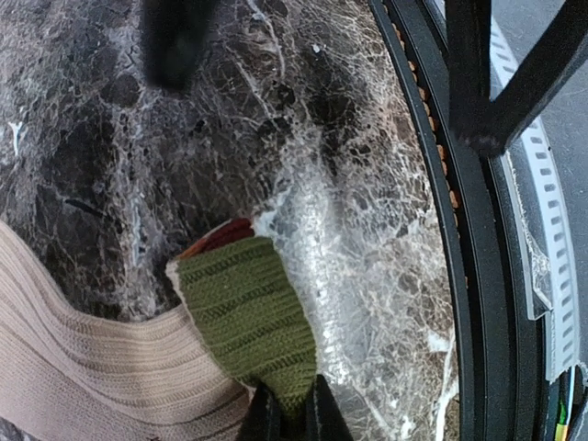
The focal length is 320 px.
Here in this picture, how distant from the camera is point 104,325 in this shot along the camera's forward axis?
0.088m

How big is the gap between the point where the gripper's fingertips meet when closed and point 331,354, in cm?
2.4

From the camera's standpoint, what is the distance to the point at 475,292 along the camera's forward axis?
0.433ft

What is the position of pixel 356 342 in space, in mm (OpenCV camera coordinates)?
(27, 46, 114)

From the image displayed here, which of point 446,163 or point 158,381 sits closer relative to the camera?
point 158,381

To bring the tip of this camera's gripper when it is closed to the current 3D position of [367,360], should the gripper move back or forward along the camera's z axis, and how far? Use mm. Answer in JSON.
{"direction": "forward", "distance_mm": 21}

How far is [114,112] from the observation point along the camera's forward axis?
106 mm

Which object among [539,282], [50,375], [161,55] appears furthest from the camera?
[539,282]

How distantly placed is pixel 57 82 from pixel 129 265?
87mm

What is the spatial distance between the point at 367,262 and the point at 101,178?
106mm

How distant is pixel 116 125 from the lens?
4.15 inches

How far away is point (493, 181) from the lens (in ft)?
0.480

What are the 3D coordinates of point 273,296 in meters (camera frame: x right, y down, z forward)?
(-0.004, 0.021, 0.086)

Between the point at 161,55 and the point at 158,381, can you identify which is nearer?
the point at 158,381

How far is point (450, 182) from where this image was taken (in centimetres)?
14.4

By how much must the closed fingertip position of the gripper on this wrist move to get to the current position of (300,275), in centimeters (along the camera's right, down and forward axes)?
(0.3, -3.5, 2.1)

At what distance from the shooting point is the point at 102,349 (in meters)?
0.086

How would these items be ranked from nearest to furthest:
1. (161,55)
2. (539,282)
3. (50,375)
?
(50,375), (161,55), (539,282)

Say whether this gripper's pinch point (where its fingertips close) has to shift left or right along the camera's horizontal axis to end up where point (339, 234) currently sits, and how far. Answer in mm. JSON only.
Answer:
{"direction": "right", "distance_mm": 18}

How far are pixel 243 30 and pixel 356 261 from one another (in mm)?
112

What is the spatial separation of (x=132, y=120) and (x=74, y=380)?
97 mm

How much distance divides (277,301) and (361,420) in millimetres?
71

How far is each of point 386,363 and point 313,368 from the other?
0.165 ft

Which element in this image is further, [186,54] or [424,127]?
[424,127]

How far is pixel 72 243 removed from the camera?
9.5cm

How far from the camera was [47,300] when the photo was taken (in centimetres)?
8.3

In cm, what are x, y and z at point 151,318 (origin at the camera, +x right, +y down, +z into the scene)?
(-4.7, 3.3, 9.8)
